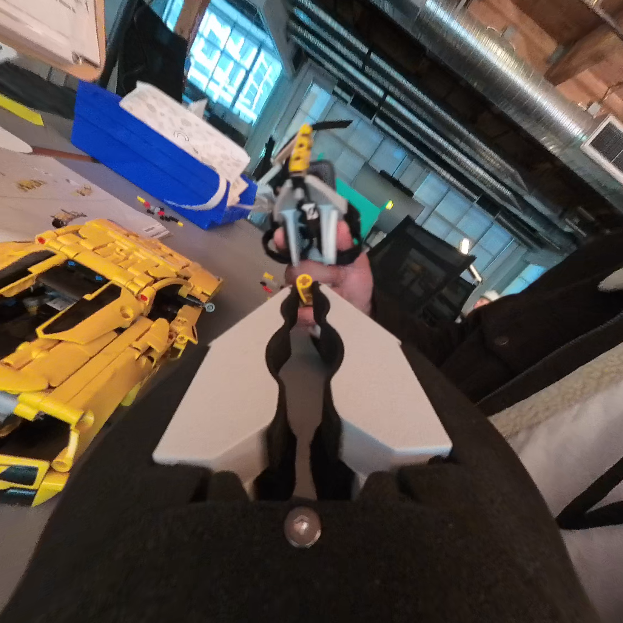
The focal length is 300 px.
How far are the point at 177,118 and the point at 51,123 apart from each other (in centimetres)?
21.5

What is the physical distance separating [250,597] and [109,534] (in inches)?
1.09

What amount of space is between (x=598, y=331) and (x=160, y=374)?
37.2cm

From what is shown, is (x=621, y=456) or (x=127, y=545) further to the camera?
(x=621, y=456)

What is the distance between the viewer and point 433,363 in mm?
402

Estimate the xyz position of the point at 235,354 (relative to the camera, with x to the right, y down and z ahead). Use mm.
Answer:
(-23, 13, 91)

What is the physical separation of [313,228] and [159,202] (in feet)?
1.294

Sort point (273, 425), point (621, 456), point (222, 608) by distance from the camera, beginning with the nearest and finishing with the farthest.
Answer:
point (222, 608) < point (273, 425) < point (621, 456)

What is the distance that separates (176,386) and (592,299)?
1.270 ft

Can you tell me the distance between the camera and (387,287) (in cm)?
142.5

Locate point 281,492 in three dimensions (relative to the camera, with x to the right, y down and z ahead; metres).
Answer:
(-0.021, 0.127, 0.211)

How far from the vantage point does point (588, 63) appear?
2.759 metres

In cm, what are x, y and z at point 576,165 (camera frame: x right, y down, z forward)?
(282.4, -154.9, 328.0)

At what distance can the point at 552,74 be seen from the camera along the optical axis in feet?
10.443

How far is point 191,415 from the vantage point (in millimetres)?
72

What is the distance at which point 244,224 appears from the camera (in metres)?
0.772

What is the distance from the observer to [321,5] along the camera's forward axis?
176.12 inches

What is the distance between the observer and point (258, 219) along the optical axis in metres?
0.888

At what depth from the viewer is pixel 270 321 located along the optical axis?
106 mm

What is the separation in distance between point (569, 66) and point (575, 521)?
4.305 metres

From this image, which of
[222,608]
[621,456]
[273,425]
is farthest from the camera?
[621,456]

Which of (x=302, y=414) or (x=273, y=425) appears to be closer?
(x=273, y=425)
